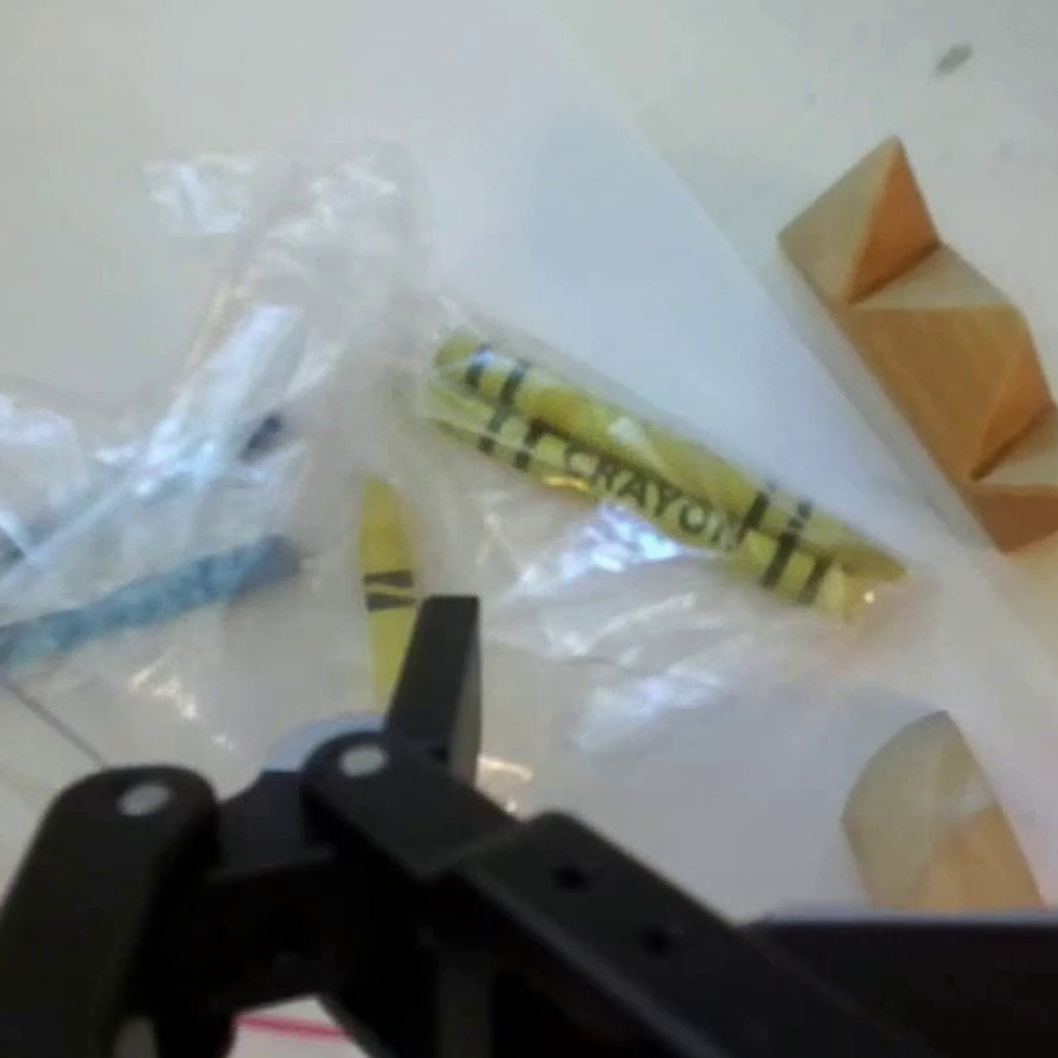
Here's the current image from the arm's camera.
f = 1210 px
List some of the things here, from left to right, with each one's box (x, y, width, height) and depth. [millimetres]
- yellow crayon: [359, 478, 59, 231]; 210 mm
- clear plastic zip bag: [374, 299, 535, 470]; 210 mm
- yellow crayon: [428, 380, 445, 237]; 193 mm
- yellow crayon: [435, 332, 471, 248]; 197 mm
- wooden puzzle piece: [841, 714, 200, 199]; 188 mm

